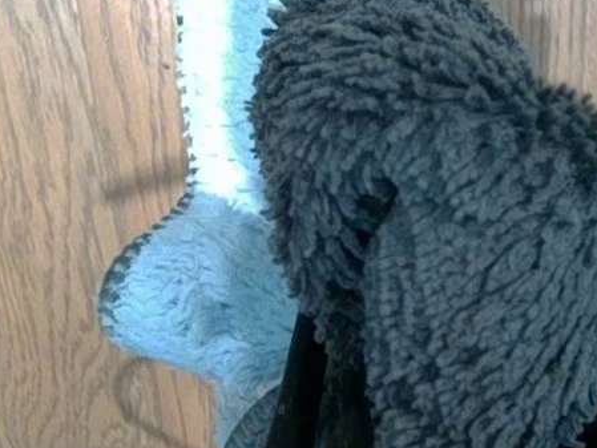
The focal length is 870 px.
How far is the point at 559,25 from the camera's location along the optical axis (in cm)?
43.6

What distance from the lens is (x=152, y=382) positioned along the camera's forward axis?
52.1cm

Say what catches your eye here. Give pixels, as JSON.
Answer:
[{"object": "cloth", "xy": [474, 239]}]

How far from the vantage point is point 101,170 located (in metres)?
0.479

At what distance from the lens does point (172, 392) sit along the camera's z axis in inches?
20.63

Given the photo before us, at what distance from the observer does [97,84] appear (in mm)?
464
